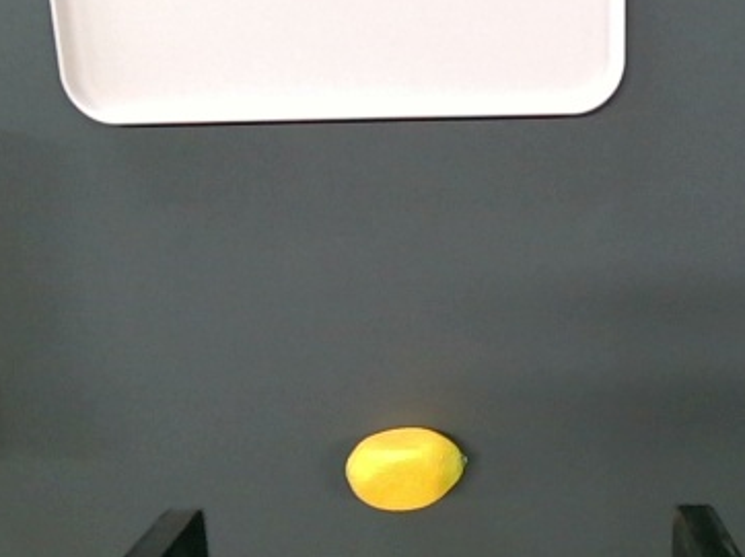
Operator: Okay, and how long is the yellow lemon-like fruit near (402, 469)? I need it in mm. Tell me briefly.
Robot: The longest side of the yellow lemon-like fruit near (402, 469) is approximately 82 mm.
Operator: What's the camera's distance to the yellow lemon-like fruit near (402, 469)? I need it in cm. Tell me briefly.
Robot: Looking through the camera, the yellow lemon-like fruit near (402, 469) is about 56.0 cm away.
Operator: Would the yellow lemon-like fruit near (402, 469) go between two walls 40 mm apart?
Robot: No
